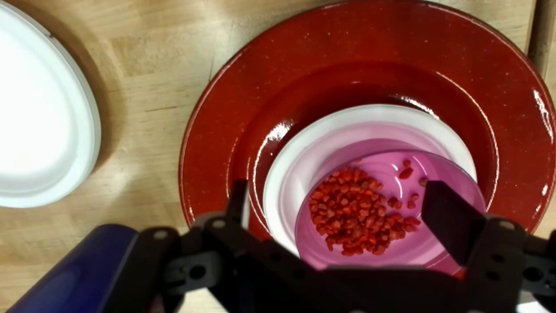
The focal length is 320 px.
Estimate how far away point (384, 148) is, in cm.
21.7
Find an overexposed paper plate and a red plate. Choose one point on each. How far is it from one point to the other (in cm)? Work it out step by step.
Overexposed paper plate: pixel (30, 108), depth ≈ 22.7 cm
Red plate: pixel (369, 35), depth ≈ 19.1 cm
Gap across the image ≈ 23.4 cm
Depth gap = 22.7 − 19.1 = 3.6 cm
Total distance = √(gap across the image² + depth gap²) = √(23.4² + 3.6²) = 23.7 cm
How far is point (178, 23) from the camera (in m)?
0.207
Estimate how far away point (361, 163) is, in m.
0.236
